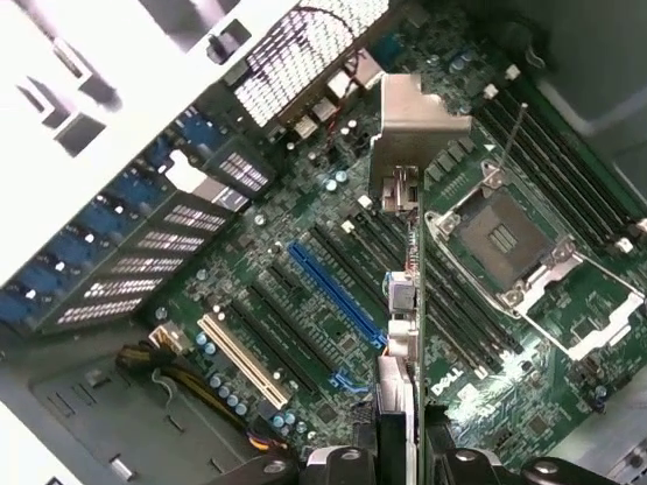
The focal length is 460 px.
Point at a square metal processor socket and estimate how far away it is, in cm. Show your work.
Pixel: (501, 236)
Edge pixels: (478, 210), (531, 270)
Span in the image = sqrt((531 - 478)^2 + (270 - 210)^2) = 80 px
Actual span: about 5.9 cm
Depth = focal length * actual span / span in the image = 460 * 5.9 / 80 = 33.9 cm
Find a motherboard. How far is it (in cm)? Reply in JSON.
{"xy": [281, 308], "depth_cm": 33.4}
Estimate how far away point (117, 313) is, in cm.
30.3
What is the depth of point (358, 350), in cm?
33.8
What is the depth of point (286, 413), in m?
0.34
